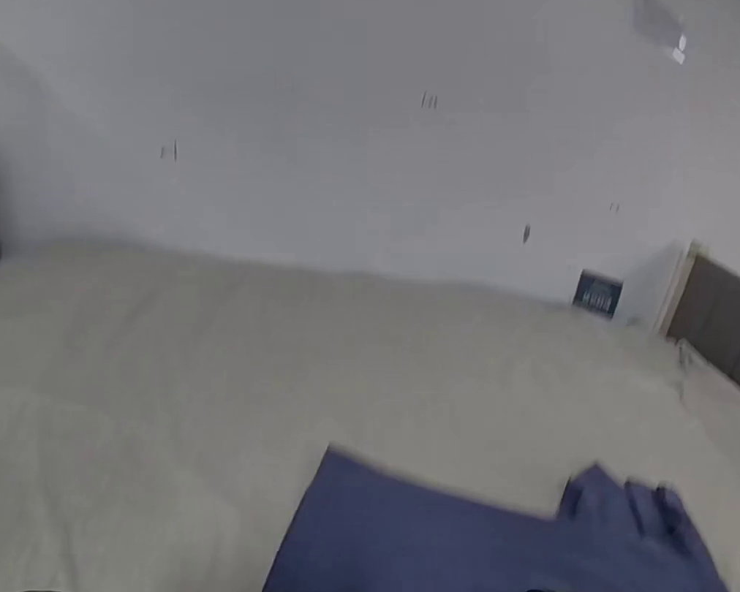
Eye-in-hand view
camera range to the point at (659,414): 27 inches
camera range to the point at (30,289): 26 inches
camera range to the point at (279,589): 10 inches
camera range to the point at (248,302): 30 inches
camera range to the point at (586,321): 42 inches
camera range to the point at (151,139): 38 inches
